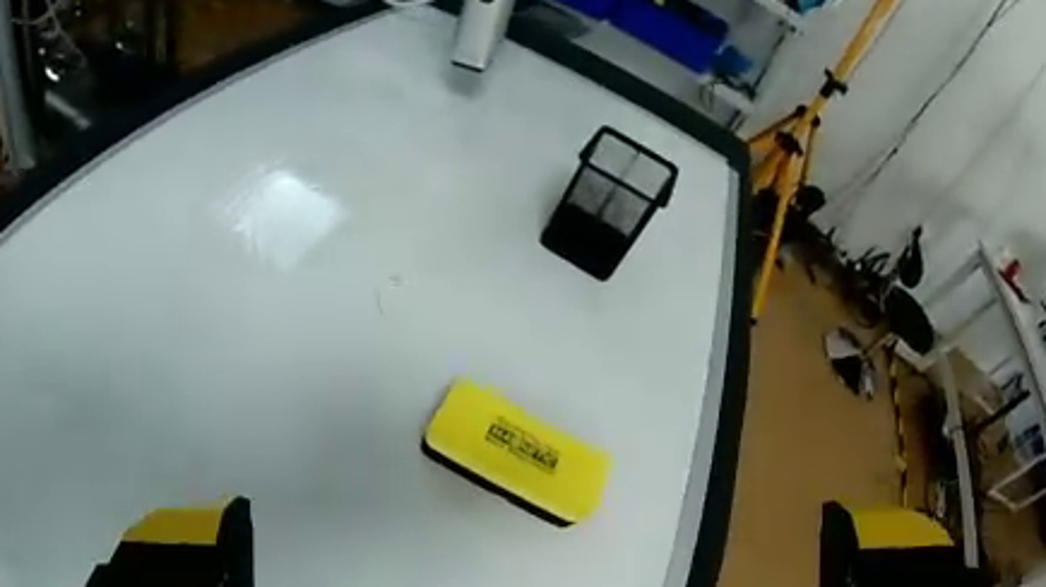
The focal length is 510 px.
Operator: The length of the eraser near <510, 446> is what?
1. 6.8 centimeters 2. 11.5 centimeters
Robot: 2
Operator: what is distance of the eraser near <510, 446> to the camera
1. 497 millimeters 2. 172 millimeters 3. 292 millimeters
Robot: 3
